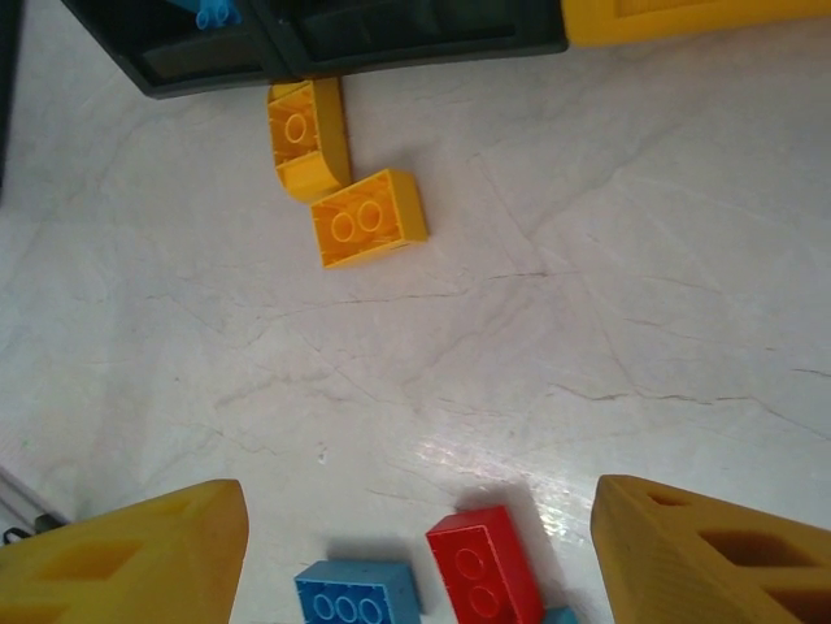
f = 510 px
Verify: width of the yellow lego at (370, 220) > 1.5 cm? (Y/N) Y.
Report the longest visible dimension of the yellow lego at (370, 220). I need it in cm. Roughly 5.1 cm.
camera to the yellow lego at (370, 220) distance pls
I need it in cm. Roughly 22.6 cm.
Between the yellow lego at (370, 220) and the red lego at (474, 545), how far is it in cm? Roughly 14.5 cm.
